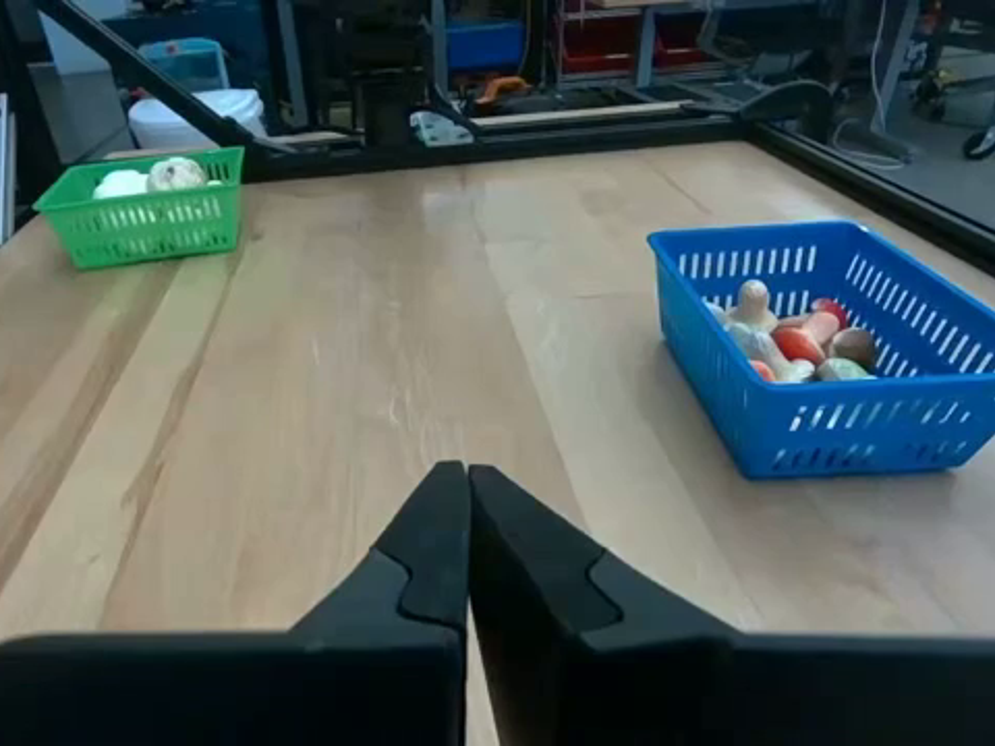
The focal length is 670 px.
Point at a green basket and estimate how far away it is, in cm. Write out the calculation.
Position in the image: (150, 226)
Opposite edges: (50, 220), (239, 199)
Size in the image = √((239 − 50)² + (220 − 199)²) = 190 px
Physical size ≈ 14.1 cm
Distance = focal length × physical size ÷ size in the image = 670 × 14.1 ÷ 190 = 49.7 cm
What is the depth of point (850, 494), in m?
0.272
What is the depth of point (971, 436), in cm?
26.0
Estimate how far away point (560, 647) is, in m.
0.062
